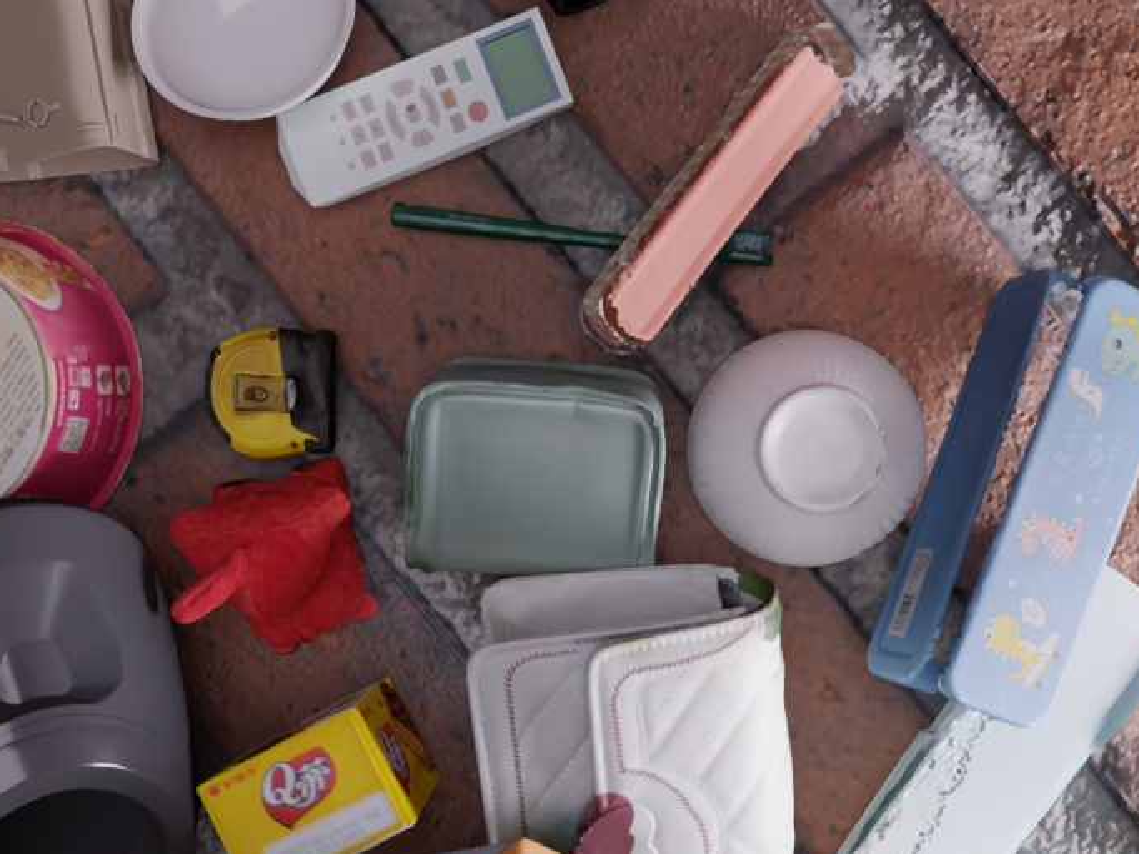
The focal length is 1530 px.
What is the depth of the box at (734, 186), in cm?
73.5
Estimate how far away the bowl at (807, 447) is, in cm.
73.1
